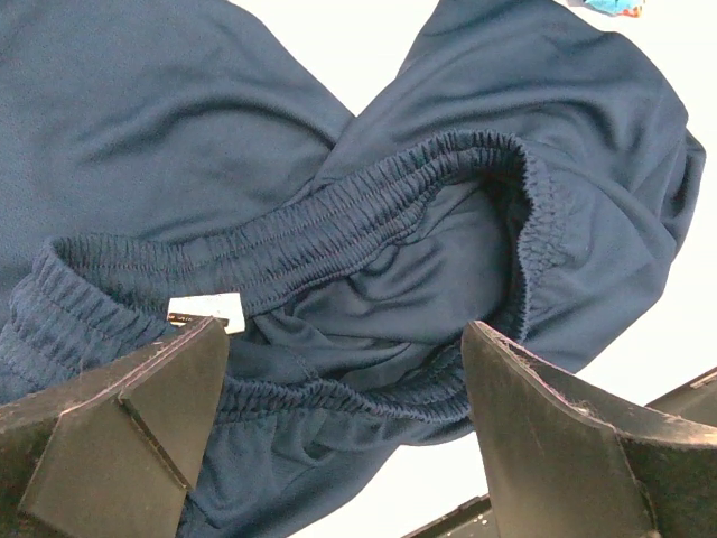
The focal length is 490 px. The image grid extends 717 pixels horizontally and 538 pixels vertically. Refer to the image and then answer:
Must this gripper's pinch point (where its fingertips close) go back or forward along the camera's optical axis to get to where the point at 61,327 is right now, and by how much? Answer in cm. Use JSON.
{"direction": "forward", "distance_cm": 2.4}

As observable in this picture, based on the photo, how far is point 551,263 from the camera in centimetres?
26.4

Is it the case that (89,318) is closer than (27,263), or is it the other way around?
(89,318)

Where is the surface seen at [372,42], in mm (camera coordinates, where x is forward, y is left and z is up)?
(296, -8, 138)

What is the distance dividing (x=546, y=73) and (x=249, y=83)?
8.05 inches

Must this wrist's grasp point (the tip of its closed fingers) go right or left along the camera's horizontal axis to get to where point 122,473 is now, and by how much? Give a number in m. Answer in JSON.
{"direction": "left", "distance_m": 0.037}

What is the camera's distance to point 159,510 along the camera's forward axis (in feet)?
0.333

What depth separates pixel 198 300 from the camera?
0.743ft

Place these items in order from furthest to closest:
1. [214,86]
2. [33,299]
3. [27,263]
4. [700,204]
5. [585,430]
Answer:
[700,204] → [214,86] → [27,263] → [33,299] → [585,430]

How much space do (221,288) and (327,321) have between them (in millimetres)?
62

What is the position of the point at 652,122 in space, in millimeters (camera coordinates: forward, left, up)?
(335, -203, 101)

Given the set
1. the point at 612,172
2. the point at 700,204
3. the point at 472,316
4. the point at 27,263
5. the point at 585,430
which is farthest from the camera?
the point at 700,204

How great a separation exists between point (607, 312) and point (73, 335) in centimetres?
28.0

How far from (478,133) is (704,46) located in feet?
1.025

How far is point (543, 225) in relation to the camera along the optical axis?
247 mm

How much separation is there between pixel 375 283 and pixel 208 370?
15.2 centimetres

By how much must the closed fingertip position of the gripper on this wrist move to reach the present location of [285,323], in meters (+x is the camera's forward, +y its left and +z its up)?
(0.102, 0.033, -0.010)

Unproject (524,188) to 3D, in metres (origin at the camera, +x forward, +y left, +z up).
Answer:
(0.239, -0.082, 0.039)

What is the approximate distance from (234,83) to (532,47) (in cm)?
21.2

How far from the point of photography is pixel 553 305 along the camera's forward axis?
0.903 ft

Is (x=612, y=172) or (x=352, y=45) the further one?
(x=612, y=172)

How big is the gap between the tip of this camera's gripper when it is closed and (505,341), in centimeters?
5.1

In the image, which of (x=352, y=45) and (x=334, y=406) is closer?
(x=334, y=406)

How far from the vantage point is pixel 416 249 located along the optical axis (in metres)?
0.282

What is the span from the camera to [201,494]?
0.215 meters

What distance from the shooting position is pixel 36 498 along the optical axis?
0.207ft

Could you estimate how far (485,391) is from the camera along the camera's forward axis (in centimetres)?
11.8
